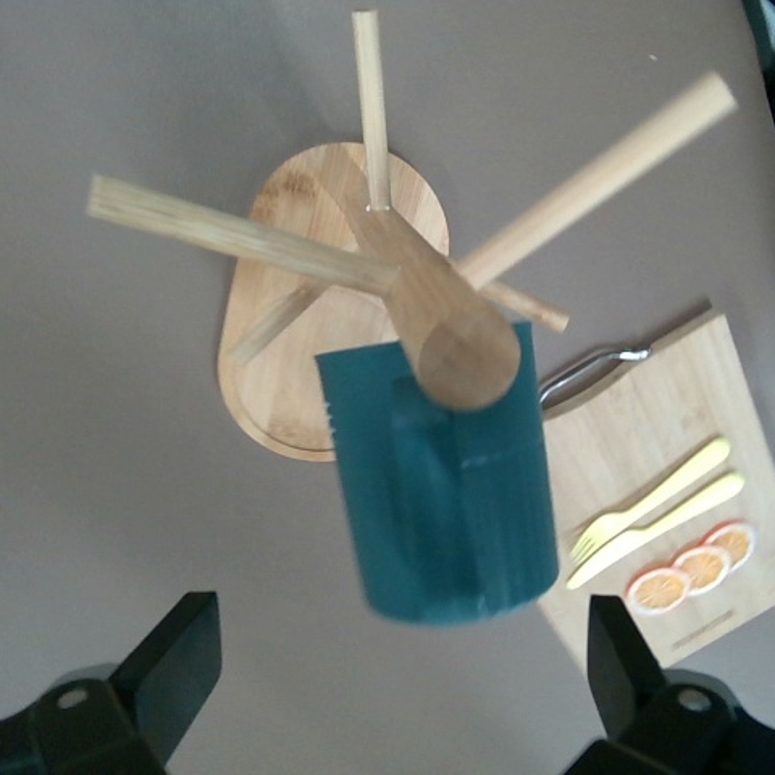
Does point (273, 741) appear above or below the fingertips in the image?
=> below
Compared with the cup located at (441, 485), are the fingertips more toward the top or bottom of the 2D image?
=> bottom
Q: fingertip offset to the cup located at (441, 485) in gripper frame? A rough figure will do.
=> right by 1 cm, up by 4 cm and forward by 1 cm
